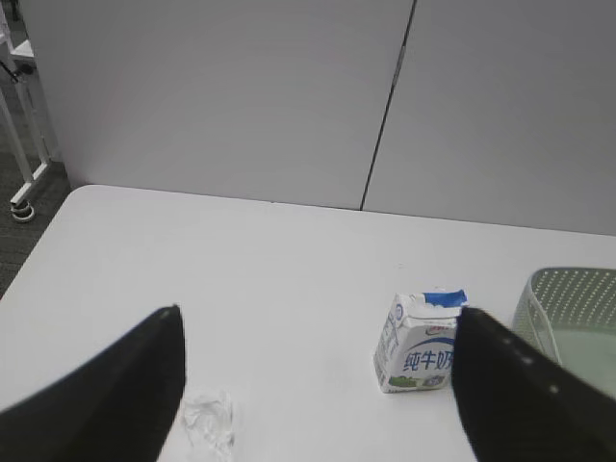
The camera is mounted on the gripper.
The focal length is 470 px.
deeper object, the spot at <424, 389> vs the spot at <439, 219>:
The spot at <439, 219>.
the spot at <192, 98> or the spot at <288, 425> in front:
The spot at <288, 425>.
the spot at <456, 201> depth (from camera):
664 millimeters.
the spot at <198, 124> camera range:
592 millimeters.
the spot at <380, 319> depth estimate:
529 millimeters.
